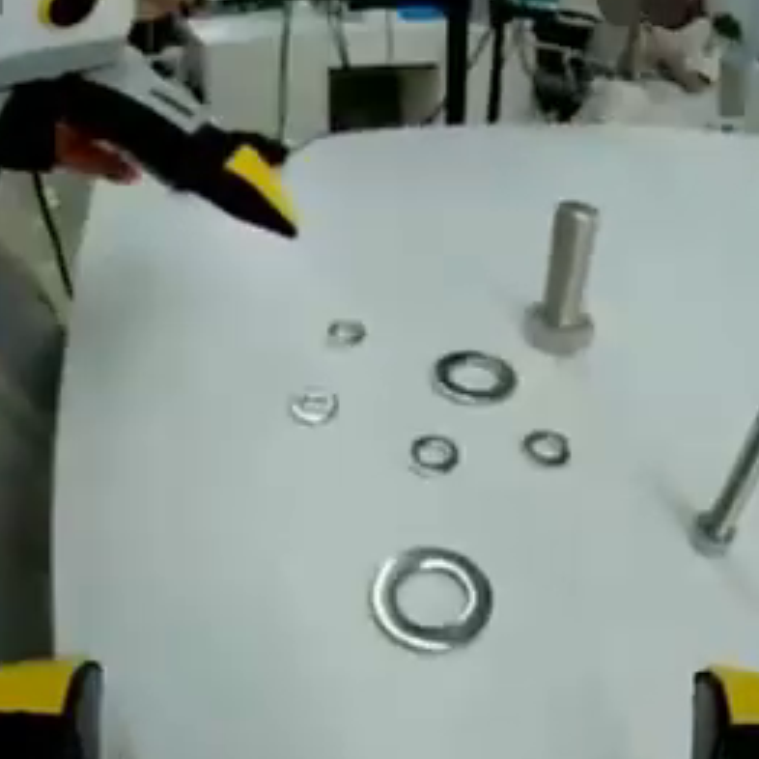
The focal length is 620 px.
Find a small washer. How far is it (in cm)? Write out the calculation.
Location: (470, 378)
Edges: (435, 378), (517, 378)
Apparent size = 517 - 435 = 82 px
Real size: about 3.6 cm
Depth = focal length * real size / apparent size = 620 * 3.6 / 82 = 27.2 cm
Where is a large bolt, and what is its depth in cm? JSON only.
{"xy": [560, 328], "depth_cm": 27.2}
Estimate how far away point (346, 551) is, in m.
0.194
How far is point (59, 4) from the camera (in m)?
0.170
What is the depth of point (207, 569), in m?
0.188
